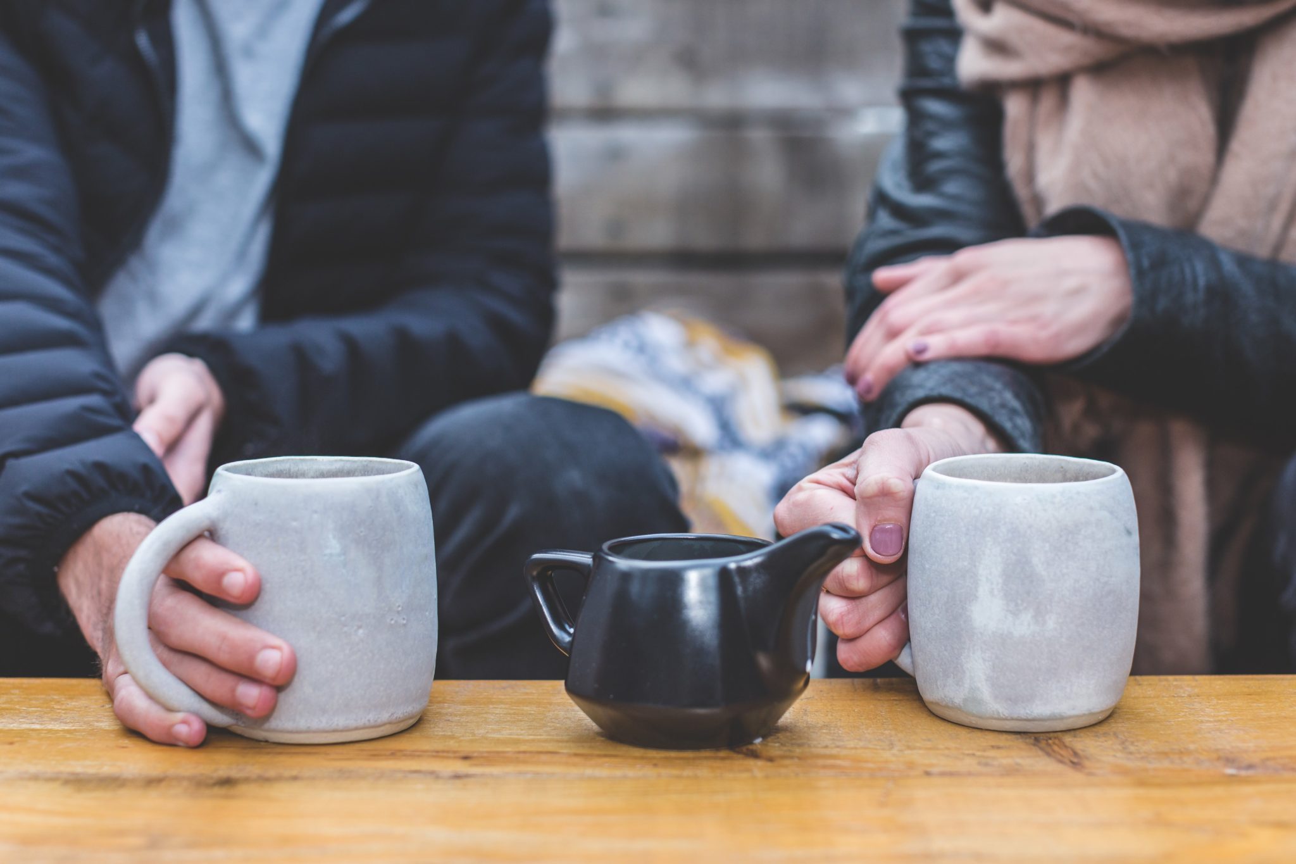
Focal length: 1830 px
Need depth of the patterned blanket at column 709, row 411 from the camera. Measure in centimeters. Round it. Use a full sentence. The scene depth at the patterned blanket at column 709, row 411 is 165 cm.
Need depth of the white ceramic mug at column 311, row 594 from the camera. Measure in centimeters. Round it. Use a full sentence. The scene depth at the white ceramic mug at column 311, row 594 is 71 cm.
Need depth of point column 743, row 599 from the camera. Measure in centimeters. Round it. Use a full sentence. The scene depth at point column 743, row 599 is 70 cm.
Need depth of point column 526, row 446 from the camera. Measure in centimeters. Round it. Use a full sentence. The scene depth at point column 526, row 446 is 102 cm.
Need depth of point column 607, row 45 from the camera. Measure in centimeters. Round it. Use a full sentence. The scene depth at point column 607, row 45 is 187 cm.
